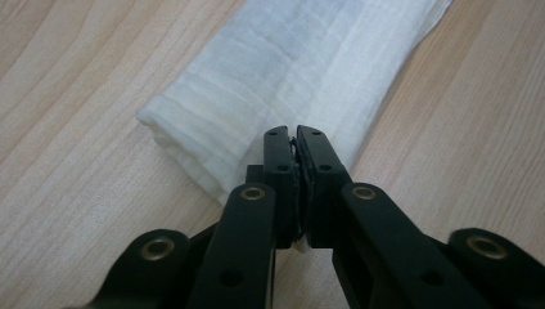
- What depth would a depth sensor at the camera report for pixel 312,14? Use a full sentence.
- The range from the camera to pixel 312,14 is 12.5 cm.
- the depth at pixel 196,72? Use a full sentence.
- Measured from the camera, pixel 196,72 is 10.6 cm away.
- What depth does the camera see pixel 52,143 at? Use a full sentence.
- The range from the camera to pixel 52,143 is 11.0 cm.
- Depth of pixel 124,137 from the viewer? Use a full sentence.
- Pixel 124,137 appears at a camera distance of 11.3 cm.
- In this picture, how far from the camera is pixel 237,189? Use a full sentence.
- The estimated depth of pixel 237,189 from the camera is 7.5 cm.
- Give the depth of pixel 199,45 relative to the camera. Use a full sentence.
- In camera coordinates, pixel 199,45 has a depth of 12.7 cm.
